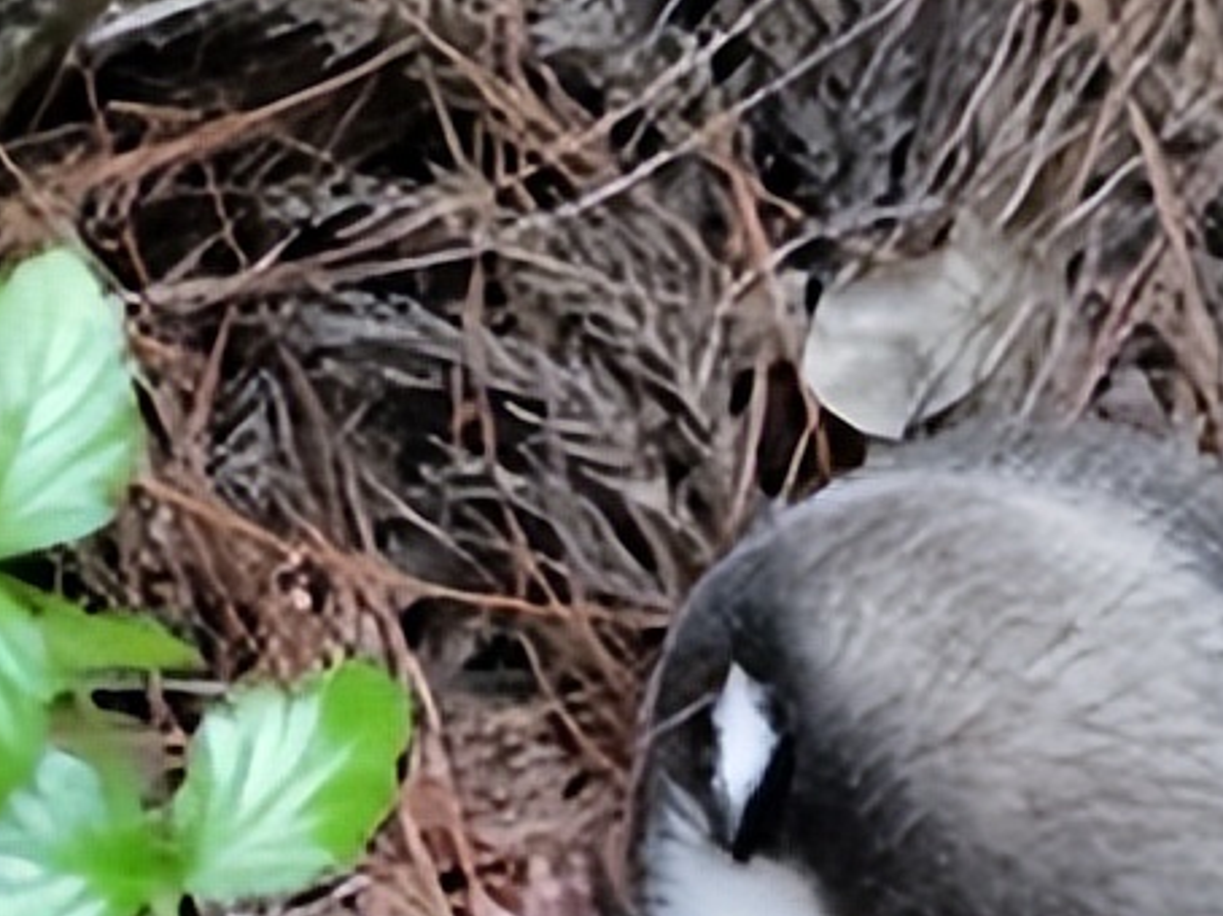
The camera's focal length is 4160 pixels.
Q: Could you tell me the width of the dead leaf at (911, 338)? Reply in plain English.
A: Around 0.017 m across.
Q: What's the range from the camera to the dead leaf at (911, 338)? Reply in plain English.
A: It's about 0.464 m away.
